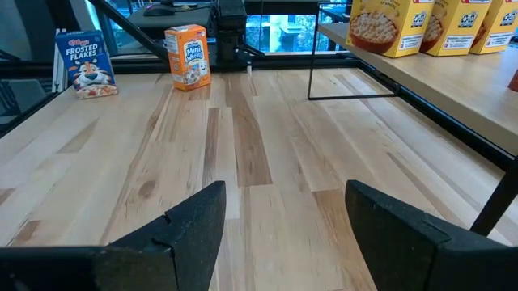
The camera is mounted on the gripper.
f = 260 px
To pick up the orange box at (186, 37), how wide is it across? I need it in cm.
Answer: 8.3 cm
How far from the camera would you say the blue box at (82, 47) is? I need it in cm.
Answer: 49.0 cm
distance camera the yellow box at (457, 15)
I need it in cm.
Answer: 26.3 cm
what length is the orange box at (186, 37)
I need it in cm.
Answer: 12.6 cm
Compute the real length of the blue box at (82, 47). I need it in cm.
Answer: 12.3 cm
